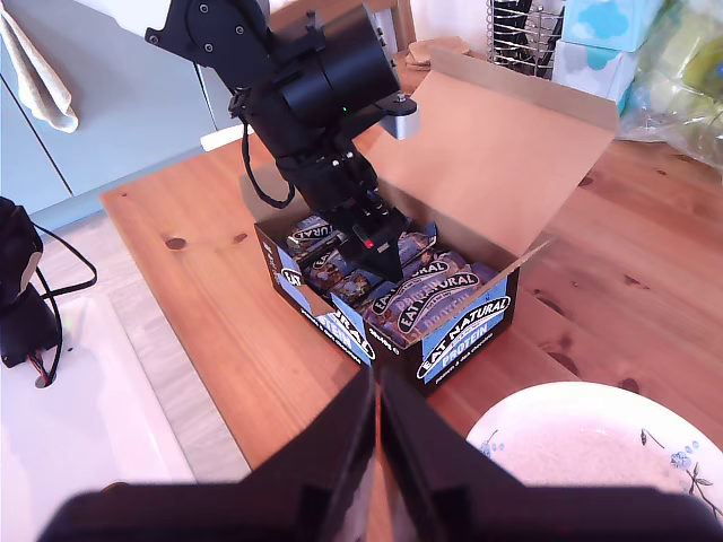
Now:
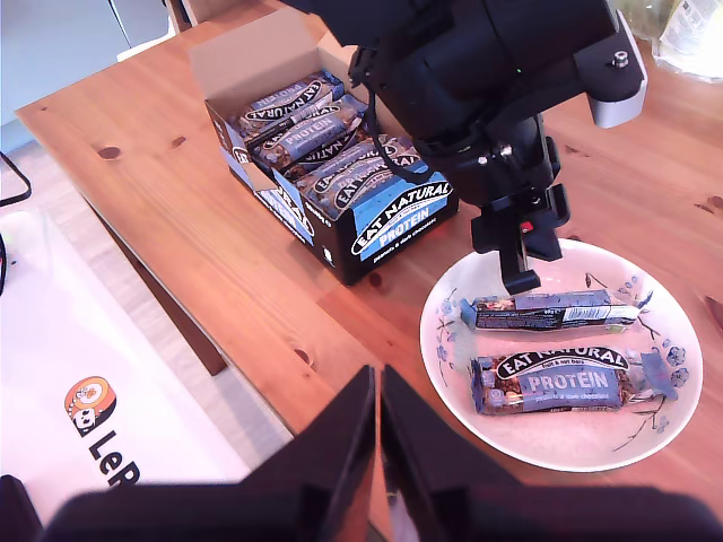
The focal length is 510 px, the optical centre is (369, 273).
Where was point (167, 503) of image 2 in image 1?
on the gripper
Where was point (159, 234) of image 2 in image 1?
[208, 331]
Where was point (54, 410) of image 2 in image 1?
hidden
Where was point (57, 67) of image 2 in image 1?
[148, 140]
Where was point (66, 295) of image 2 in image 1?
[111, 388]
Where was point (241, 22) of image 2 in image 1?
hidden
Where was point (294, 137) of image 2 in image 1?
hidden
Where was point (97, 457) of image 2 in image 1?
out of view
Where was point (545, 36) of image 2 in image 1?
moved
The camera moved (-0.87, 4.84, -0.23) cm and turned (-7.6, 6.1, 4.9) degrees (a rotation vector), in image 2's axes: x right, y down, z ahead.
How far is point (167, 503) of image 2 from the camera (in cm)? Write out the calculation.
Match in image 1: it moves with the camera, so can't triangulate
Depth ≈ 5.5 cm
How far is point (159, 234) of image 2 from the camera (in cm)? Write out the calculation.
Match in image 1: (208, 331)
Lens distortion: small
With the camera's turn undone = (208, 331) rotated by (7.6, -6.1, -4.9) degrees = (150, 280)
Shift in y = 280 − 234 = 46 px
Pixels from centre = 280 − 273 = 7 px
Depth = (focal length × move down − pixels from centre × move ahead) / shift = (510 × 4.84 − 7 × (-0.23)) / 46 = (2468.4 − (-1.61)) / 46 = 2470.01 / 46 = 53.7 cm
